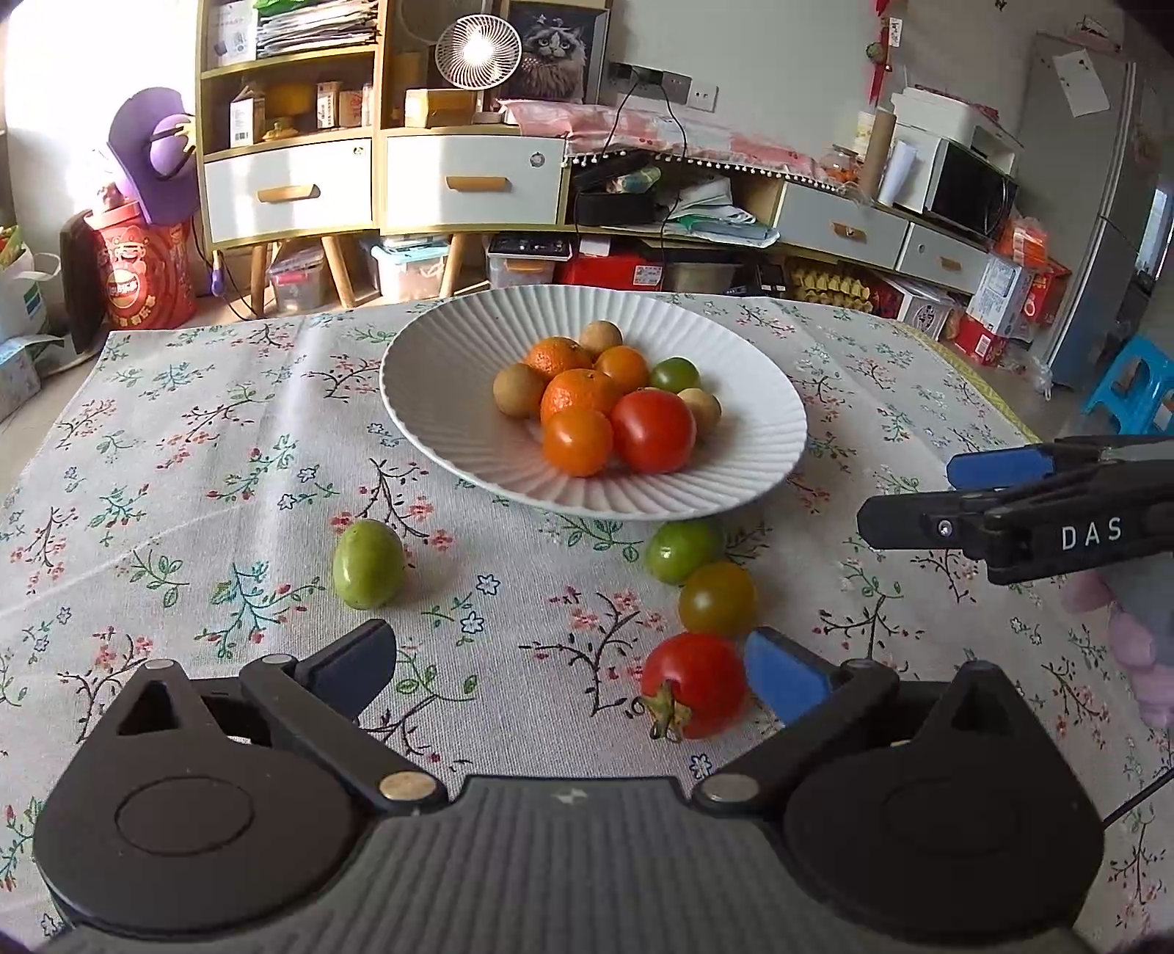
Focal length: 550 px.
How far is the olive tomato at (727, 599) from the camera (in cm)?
20.9
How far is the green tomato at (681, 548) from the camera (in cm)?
22.0
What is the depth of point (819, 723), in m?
0.074
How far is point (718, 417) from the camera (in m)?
0.251
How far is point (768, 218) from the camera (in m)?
1.140
